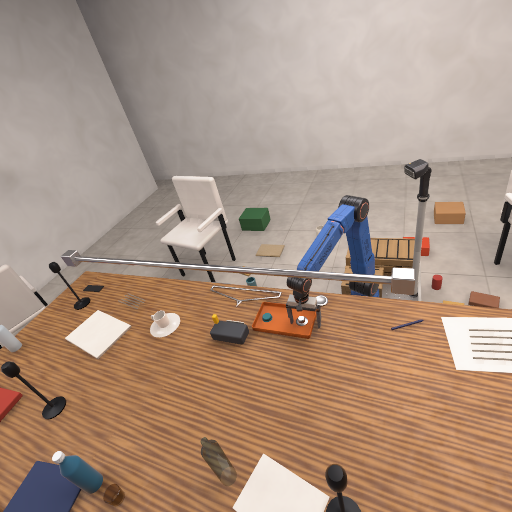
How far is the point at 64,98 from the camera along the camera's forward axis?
4.089 meters

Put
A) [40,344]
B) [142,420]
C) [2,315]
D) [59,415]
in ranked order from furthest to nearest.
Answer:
1. [2,315]
2. [40,344]
3. [59,415]
4. [142,420]

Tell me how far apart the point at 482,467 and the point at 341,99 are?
4142 mm

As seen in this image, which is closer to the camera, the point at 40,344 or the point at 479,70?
the point at 40,344

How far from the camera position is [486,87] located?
3580 millimetres

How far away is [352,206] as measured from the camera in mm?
1548

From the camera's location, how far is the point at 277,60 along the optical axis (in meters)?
4.127

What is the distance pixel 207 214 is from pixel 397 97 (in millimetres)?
2757

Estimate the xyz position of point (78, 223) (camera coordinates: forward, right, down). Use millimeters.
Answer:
(4344, -2379, -436)

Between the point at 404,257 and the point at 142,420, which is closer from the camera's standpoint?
the point at 142,420

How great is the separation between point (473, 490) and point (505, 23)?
4.179 m

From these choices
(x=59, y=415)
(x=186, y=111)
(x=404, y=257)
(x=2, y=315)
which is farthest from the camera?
(x=186, y=111)

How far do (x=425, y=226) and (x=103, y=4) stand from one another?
506.0 centimetres

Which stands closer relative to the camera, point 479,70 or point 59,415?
point 59,415

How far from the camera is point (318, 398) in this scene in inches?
51.12

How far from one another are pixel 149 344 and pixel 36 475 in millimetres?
672

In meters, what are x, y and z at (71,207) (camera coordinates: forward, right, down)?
(4.241, -2.415, -0.635)

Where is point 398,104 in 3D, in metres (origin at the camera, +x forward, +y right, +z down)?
(3.972, 1.747, -1.857)

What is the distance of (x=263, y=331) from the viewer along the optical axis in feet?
5.319

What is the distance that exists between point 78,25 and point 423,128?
4623 mm

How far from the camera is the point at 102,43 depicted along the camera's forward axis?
4786 millimetres

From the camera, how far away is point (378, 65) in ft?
12.448

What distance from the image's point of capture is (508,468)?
0.993m
